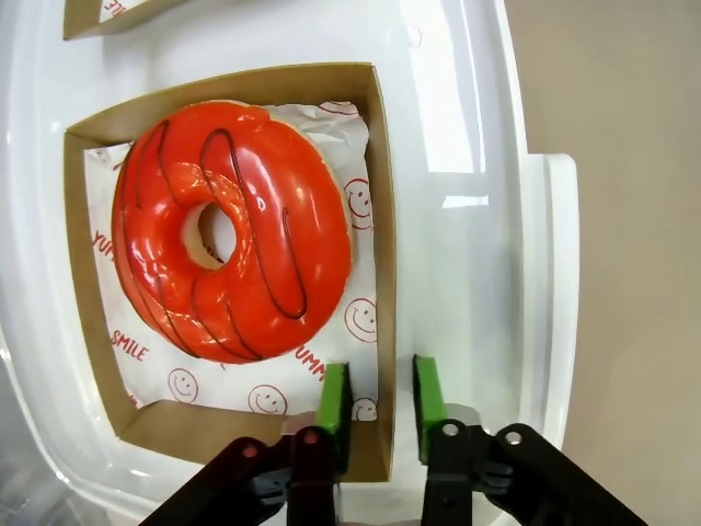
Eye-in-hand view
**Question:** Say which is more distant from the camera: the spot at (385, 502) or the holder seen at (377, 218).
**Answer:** The spot at (385, 502)

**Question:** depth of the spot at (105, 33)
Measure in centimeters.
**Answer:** 13.8 centimeters

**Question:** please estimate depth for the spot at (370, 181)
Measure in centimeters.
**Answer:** 13.6 centimeters

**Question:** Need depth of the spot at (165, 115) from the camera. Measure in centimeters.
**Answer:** 13.0 centimeters

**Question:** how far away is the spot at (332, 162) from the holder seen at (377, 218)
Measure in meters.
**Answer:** 0.025 meters

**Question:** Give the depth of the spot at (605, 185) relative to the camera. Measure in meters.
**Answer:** 0.132 meters

